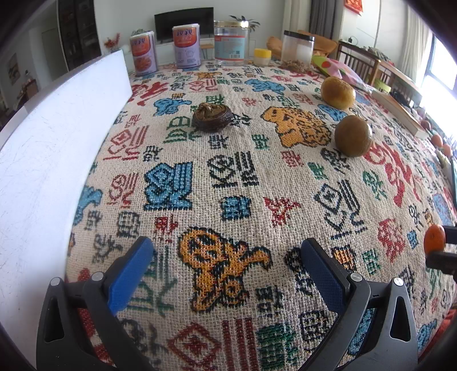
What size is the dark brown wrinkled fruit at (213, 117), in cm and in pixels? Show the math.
Physical size ≈ 4.1 cm
Edge pixels: (192, 115), (231, 120)
Size in the image = √((231 - 192)² + (120 - 115)²) = 39 px
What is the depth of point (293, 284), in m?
0.09
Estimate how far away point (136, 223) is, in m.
0.12
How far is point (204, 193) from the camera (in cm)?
13.7
